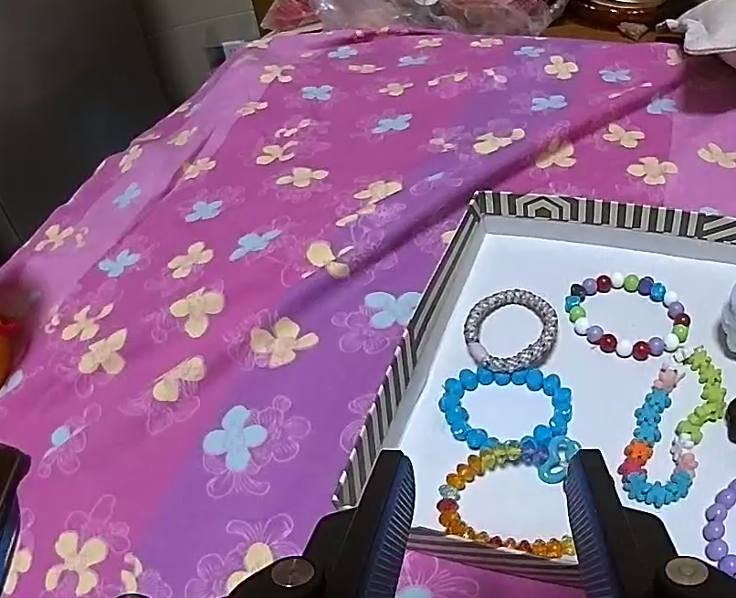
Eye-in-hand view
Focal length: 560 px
Operator: camera to pixel 453,118 distance pls
Robot: ~53.0cm
Operator: Estimate the camera's range to pixel 164,64.
Robot: ~157.7cm
Operator: Tell which is farther away: pixel 57,307 or pixel 444,367.
Robot: Pixel 57,307
Operator: Pixel 164,64 is how far from pixel 570,47?
Robot: ~137.4cm
Operator: What's the camera's distance to pixel 463,190?
Robot: ~40.1cm
Operator: For pixel 504,437 and pixel 570,47, whose distance to the camera is larger?
Robot: Pixel 570,47
